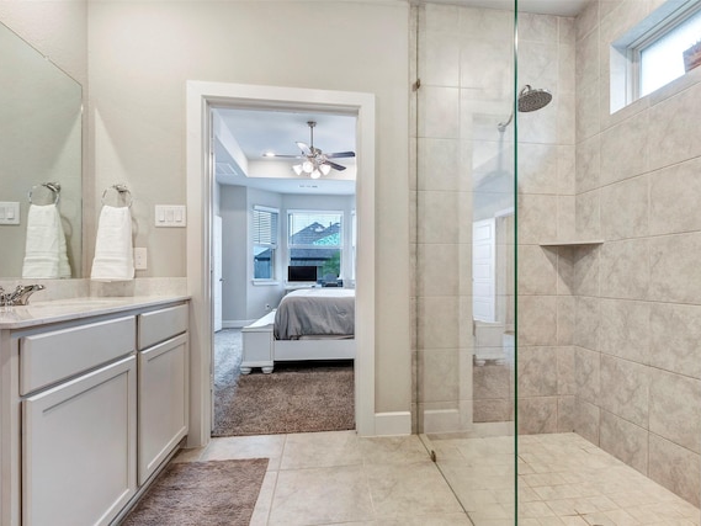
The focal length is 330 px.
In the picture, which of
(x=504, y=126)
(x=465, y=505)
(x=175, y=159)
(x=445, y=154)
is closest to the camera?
(x=504, y=126)

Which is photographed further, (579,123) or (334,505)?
(579,123)

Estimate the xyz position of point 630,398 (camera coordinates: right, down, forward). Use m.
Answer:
(1.49, 0.72, 1.68)

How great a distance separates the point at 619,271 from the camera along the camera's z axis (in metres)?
1.76

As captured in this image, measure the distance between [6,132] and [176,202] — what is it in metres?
0.70

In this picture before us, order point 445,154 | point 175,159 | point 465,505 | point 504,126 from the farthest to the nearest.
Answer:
point 175,159 → point 445,154 → point 465,505 → point 504,126

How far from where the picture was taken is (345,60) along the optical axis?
2015 mm

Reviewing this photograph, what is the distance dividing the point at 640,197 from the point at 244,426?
2.63 metres

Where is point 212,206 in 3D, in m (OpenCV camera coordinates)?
(-0.85, -0.35, 2.09)

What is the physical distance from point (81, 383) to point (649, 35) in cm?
303

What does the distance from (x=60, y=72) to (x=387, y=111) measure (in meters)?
1.73

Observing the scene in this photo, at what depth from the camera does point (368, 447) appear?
188 centimetres

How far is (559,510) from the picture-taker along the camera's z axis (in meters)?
1.38

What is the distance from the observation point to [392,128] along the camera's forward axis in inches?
80.0

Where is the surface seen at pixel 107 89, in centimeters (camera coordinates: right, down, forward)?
(-136, -98, 194)

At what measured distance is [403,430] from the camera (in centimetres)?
201

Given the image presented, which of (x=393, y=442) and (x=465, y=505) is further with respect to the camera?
(x=393, y=442)

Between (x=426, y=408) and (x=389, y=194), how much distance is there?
4.23 feet

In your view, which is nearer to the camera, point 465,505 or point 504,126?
point 504,126

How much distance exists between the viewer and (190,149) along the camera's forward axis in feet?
6.37

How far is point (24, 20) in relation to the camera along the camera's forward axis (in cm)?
160

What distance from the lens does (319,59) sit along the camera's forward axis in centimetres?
201

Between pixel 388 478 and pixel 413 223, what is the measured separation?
54.4 inches
